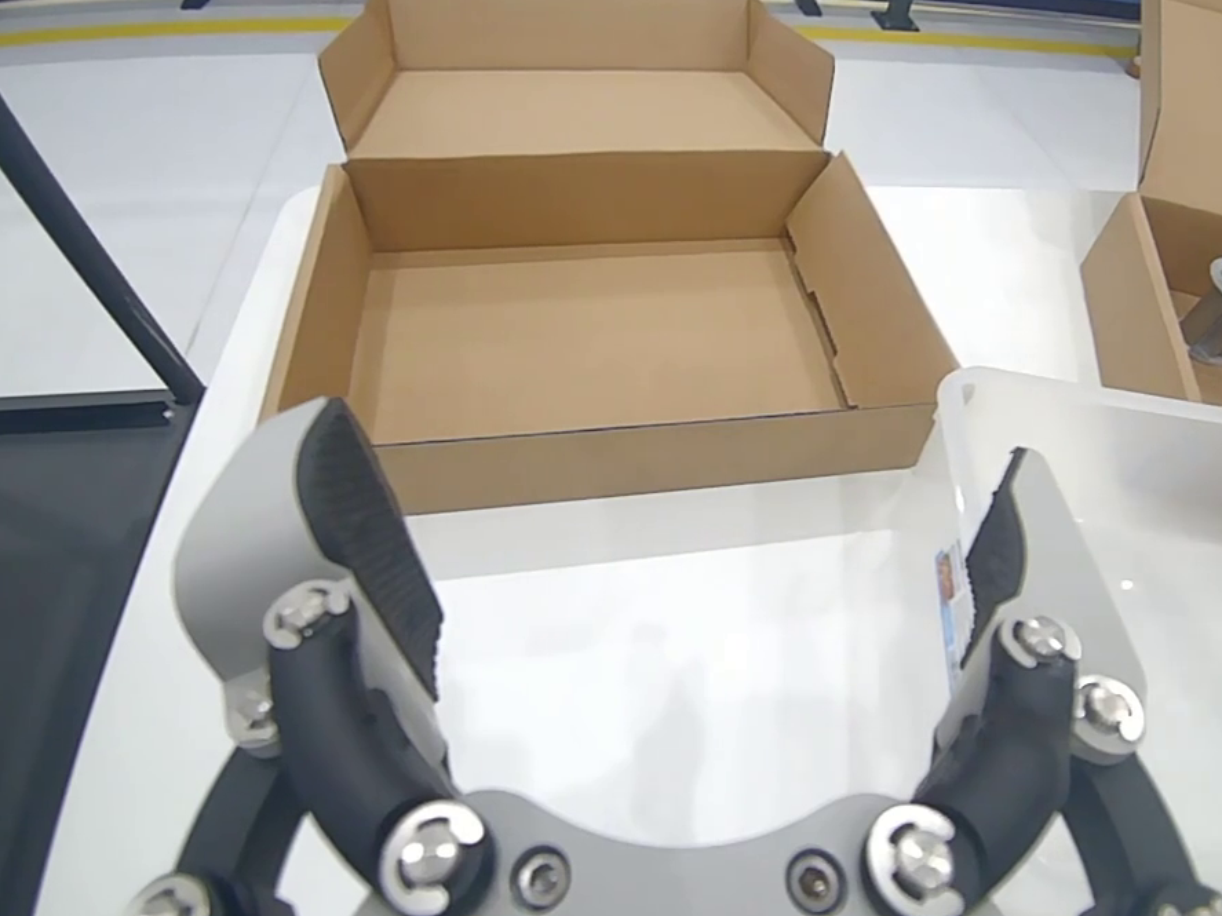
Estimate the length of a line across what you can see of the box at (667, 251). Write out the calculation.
Physical size: about 33.9 cm
Endpoints: (306, 251), (894, 251)
Size in the image = 894 - 306 = 588 px
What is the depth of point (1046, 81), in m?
1.88
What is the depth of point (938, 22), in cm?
204.7
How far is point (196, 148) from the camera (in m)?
1.42
